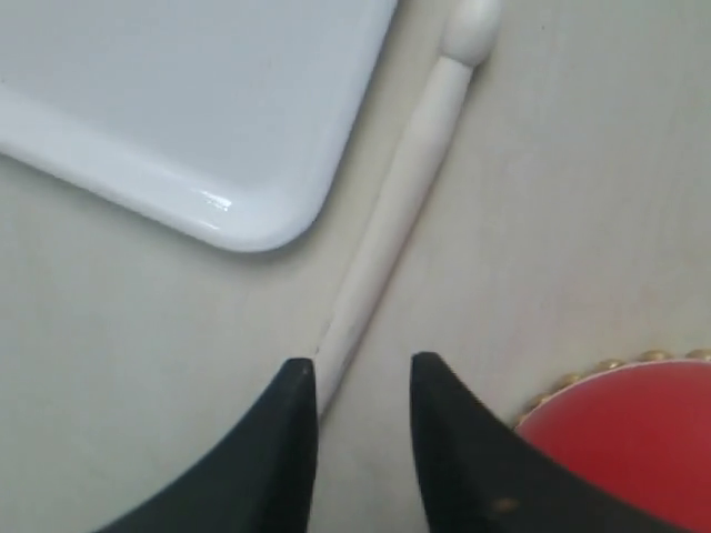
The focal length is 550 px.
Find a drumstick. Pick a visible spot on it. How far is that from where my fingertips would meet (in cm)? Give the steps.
Where the fingertips would meet: at (360, 399), depth ≈ 12.0 cm
Drumstick: at (472, 24), depth ≈ 14.8 cm
Ahead = object depth - fingertip depth = 14.8 - 12.0 = 2.8 cm
Right of the fingertips ≈ 3.1 cm
Down from the fingertips ≈ -9.3 cm
Straight-line distance = √(ahead² + right² + down²) = √(2.8² + 3.1² + (-9.3)²) = 10.2 cm
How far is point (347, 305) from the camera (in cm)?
19.6
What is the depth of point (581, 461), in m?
0.152
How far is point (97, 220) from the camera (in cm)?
20.9
